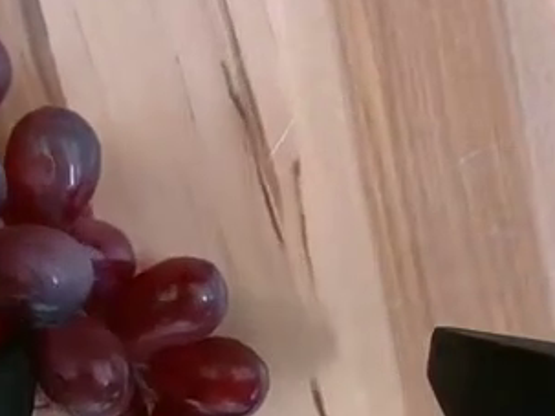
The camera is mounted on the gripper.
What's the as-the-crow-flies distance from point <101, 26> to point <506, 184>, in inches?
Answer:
Looks like 3.4 in.
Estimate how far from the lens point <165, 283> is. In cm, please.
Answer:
Point <165, 283> sits about 10.7 cm away.
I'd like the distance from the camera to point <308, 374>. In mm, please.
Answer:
I'd say 126 mm.
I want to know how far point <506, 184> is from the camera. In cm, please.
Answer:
Roughly 12.5 cm from the viewpoint.
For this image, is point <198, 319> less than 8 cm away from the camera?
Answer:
No
